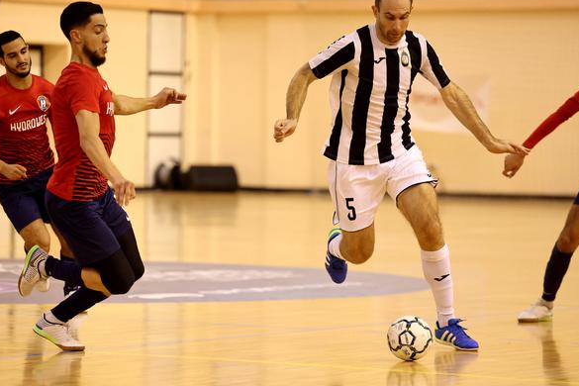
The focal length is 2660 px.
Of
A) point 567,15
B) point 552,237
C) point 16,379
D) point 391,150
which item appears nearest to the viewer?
point 16,379

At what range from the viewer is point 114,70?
206ft

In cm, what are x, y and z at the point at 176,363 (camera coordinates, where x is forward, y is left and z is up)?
(1663, 70, -107)

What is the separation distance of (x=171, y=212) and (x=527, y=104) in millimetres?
14115

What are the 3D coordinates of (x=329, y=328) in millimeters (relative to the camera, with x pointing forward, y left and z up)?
(20317, -302, -1031)

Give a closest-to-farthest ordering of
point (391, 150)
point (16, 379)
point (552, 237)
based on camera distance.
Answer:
point (16, 379)
point (391, 150)
point (552, 237)

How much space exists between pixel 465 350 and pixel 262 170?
160ft

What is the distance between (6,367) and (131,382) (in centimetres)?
121

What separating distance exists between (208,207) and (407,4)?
35.9 m

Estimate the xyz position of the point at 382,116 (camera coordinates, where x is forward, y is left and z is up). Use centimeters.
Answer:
(1819, -64, 52)

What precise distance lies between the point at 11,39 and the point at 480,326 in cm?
427

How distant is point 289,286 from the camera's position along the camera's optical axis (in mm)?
26159

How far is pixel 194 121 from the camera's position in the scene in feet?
221

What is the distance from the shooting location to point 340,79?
18.3 metres

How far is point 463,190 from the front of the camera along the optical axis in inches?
2476

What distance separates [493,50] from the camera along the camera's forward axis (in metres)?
61.6

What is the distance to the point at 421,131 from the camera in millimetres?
61980

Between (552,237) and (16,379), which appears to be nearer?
(16,379)

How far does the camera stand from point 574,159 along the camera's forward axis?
59841mm

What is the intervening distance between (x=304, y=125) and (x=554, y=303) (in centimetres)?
4149

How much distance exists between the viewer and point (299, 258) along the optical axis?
3247cm
